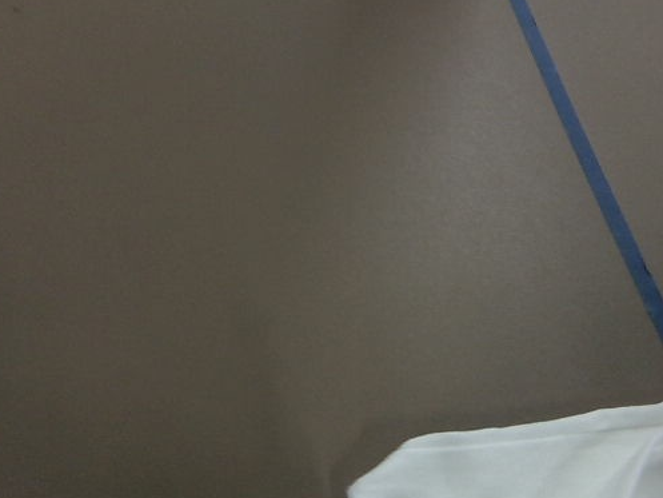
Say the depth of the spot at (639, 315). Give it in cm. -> 27.3
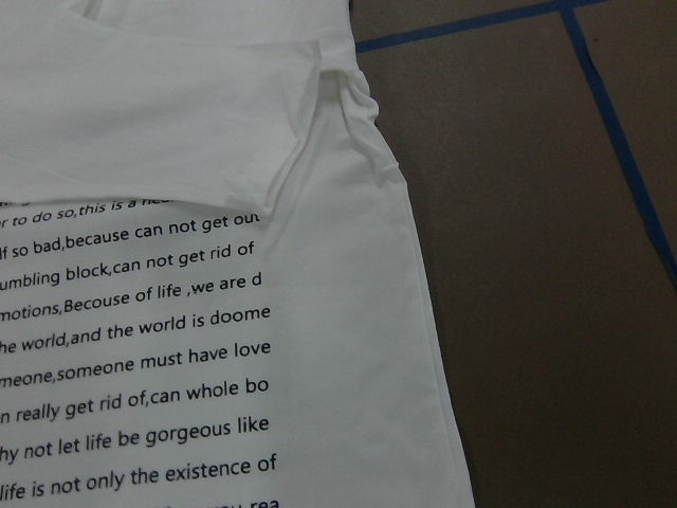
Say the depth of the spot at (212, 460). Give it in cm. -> 28.6
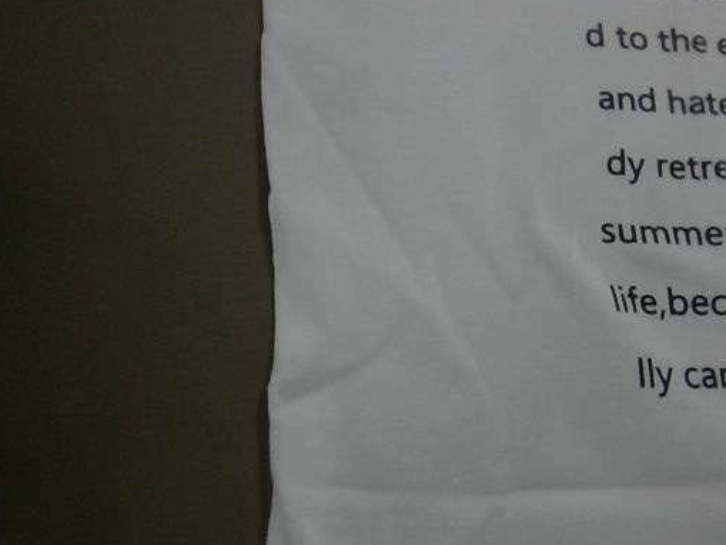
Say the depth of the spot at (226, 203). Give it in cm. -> 19.5
